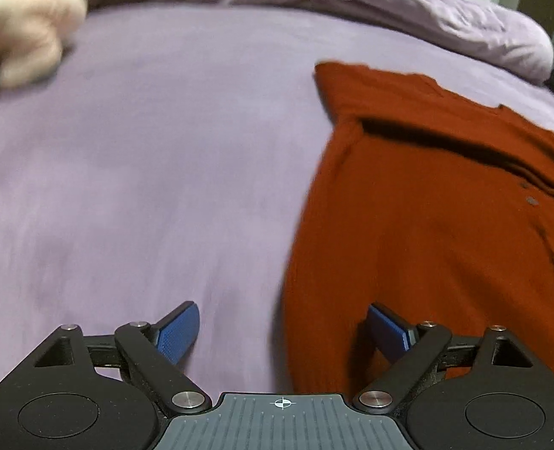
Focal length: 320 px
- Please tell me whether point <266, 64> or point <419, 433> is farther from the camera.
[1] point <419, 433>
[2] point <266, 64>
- [2]
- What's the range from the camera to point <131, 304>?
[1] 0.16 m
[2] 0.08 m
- [1]
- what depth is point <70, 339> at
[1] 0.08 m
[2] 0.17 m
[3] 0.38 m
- [1]
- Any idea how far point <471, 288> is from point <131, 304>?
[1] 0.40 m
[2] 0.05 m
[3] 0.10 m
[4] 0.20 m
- [4]
